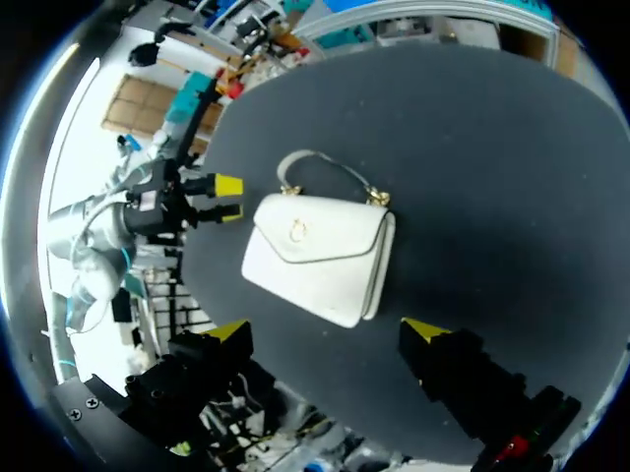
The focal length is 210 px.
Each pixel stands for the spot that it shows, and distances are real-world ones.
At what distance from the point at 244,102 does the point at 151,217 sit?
0.52 meters

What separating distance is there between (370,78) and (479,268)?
351mm

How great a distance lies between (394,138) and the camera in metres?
0.25

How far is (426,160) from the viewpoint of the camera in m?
0.23

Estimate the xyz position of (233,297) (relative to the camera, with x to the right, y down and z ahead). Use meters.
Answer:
(-0.202, 0.116, 0.419)

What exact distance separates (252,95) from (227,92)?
110.47 inches

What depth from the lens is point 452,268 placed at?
202 mm

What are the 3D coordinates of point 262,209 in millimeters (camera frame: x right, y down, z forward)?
(-95, -52, 302)

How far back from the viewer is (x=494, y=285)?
17.1cm

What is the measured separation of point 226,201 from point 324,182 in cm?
29.4

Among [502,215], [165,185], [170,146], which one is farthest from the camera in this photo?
[170,146]

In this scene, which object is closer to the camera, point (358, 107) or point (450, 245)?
point (450, 245)

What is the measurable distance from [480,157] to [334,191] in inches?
8.34

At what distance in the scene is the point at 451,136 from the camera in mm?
208

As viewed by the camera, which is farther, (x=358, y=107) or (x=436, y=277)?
(x=358, y=107)

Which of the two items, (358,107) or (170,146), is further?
(170,146)

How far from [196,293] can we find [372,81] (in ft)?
2.32

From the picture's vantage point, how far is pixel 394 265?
0.24 m

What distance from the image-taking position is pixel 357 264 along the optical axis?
0.21m

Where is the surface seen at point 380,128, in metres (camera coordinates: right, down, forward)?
(0.080, -0.172, 0.266)

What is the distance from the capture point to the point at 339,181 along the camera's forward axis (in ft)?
0.97

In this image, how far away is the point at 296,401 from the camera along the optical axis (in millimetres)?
842

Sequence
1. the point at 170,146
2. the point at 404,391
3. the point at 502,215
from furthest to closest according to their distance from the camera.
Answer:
the point at 170,146, the point at 404,391, the point at 502,215
